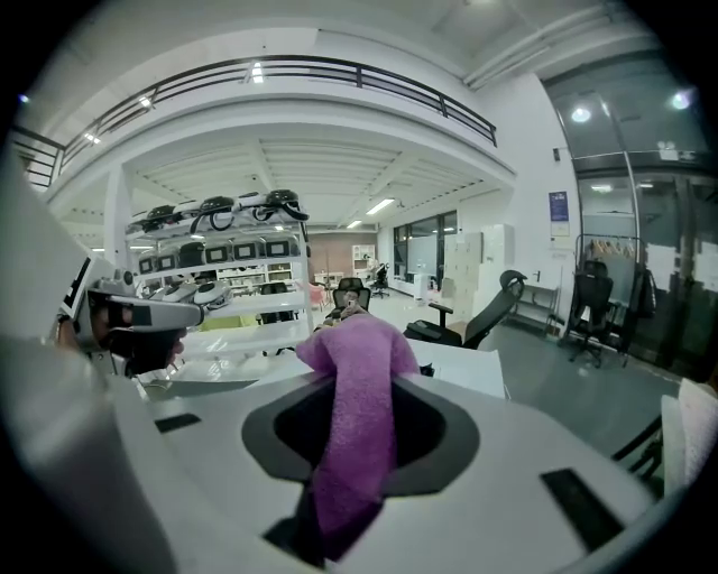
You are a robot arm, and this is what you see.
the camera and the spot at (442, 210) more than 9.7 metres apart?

No.

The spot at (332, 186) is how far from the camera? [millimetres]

3114 millimetres.

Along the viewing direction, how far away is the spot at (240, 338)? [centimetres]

156.5 centimetres.

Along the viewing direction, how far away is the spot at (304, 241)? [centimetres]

137.3 centimetres.

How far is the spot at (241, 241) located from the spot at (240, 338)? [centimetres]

101.9 centimetres.

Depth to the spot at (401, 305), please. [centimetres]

450.0 centimetres.

